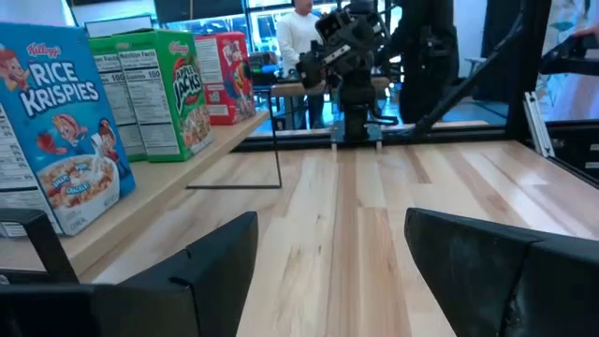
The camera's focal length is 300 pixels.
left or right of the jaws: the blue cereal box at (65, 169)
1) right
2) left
2

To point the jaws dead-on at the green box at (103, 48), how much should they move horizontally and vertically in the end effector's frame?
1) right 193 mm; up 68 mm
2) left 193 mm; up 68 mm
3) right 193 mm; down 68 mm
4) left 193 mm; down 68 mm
2

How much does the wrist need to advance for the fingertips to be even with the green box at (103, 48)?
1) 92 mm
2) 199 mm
2

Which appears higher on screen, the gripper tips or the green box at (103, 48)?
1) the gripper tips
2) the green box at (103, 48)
2

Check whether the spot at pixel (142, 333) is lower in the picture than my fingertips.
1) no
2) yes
2

